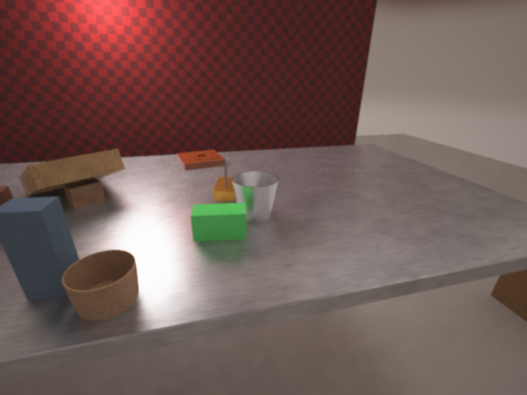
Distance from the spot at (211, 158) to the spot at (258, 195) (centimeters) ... 39.0
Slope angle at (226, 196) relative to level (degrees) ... 88
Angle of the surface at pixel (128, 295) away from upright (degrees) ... 5
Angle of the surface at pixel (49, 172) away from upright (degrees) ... 21
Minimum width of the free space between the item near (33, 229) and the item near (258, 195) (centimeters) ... 25.0
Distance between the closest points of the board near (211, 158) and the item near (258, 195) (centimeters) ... 28.6
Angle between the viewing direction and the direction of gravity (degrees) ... 65
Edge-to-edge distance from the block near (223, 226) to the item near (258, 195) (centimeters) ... 1.2
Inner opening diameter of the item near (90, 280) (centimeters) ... 7.2
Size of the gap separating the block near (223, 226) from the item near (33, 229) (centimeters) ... 15.5
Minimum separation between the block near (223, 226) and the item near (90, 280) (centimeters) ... 10.9
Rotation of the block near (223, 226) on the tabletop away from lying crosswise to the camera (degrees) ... 6
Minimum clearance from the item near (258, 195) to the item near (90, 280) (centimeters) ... 20.5
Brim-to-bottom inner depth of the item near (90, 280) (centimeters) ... 4.3
